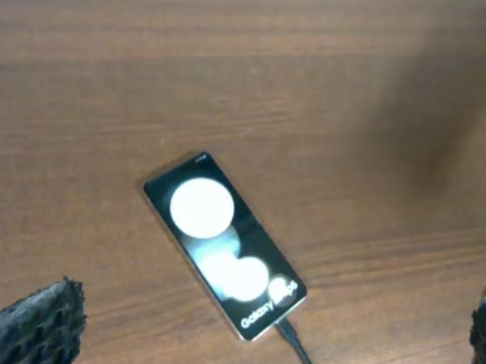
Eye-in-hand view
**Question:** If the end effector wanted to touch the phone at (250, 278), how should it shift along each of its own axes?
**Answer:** Go 3.2 centimeters to the left, 18.1 centimeters down and 21.6 centimeters forward.

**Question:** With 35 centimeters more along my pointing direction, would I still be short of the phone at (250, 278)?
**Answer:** No.

